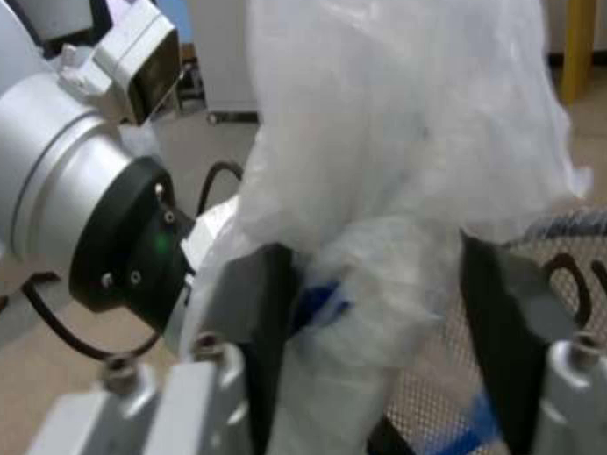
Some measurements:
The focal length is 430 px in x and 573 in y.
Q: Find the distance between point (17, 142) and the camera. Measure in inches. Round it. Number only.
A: 8
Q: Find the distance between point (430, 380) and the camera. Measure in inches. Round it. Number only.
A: 9
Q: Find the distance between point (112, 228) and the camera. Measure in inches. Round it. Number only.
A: 8
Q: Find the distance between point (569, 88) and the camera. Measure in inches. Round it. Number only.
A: 61
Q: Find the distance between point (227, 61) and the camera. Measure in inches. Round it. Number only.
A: 92
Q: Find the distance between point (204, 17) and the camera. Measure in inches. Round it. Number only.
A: 93
